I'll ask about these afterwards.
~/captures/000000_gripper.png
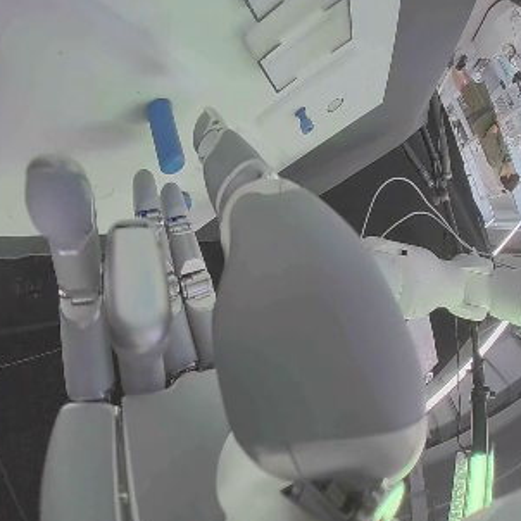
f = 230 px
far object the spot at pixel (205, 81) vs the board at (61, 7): The spot at pixel (205, 81).
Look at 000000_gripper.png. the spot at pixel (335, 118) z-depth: 27 cm.
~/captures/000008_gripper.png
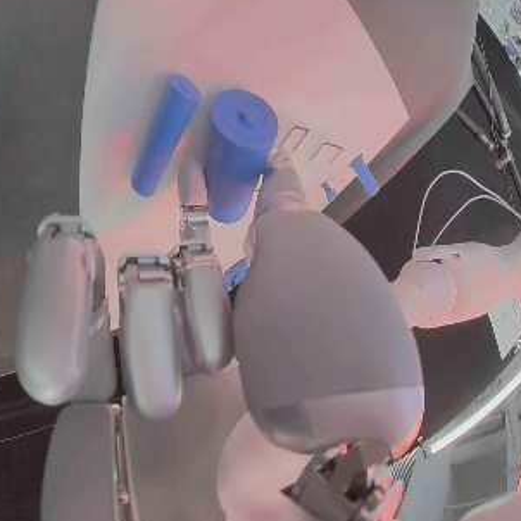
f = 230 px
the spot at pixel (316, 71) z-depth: 12 cm.
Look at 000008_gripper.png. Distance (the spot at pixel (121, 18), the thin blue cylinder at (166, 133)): 4 cm.
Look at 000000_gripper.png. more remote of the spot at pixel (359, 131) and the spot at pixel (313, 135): The spot at pixel (359, 131).
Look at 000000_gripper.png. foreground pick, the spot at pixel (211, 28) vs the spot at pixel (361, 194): The spot at pixel (211, 28).
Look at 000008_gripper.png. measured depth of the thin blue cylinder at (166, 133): 8 cm.
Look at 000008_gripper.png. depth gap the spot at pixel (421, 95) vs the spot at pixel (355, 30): 14 cm.
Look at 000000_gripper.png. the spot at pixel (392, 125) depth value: 42 cm.
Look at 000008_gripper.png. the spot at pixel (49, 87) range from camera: 5 cm.
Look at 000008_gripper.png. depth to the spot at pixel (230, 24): 7 cm.
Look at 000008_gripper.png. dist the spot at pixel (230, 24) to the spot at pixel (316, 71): 7 cm.
